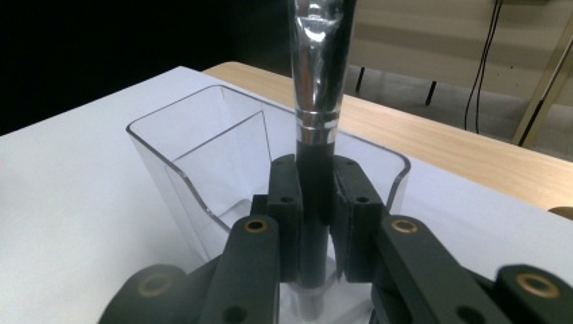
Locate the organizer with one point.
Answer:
(168, 158)

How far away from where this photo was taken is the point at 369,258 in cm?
7.7

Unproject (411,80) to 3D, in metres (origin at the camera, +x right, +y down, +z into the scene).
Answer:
(0.780, -0.504, 1.802)

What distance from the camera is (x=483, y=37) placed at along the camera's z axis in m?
1.060

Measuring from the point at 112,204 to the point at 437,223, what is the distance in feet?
0.849

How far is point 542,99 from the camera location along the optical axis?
105.1cm

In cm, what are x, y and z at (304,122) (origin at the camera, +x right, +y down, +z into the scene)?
(0.5, -1.0, 7.6)

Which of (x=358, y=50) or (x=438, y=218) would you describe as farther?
(x=358, y=50)

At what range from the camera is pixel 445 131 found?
319 millimetres

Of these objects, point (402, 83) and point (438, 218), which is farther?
point (402, 83)

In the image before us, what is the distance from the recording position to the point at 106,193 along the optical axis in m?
0.263

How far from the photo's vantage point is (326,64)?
69 millimetres

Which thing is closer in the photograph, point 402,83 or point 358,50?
point 358,50

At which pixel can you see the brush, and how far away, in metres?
(318, 101), 0.073 metres

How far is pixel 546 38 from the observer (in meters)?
0.951

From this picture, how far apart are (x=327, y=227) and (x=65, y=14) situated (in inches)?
31.69

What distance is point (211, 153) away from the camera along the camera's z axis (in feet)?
0.474

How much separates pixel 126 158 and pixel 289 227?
0.285 m

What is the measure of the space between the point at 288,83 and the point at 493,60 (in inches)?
40.00
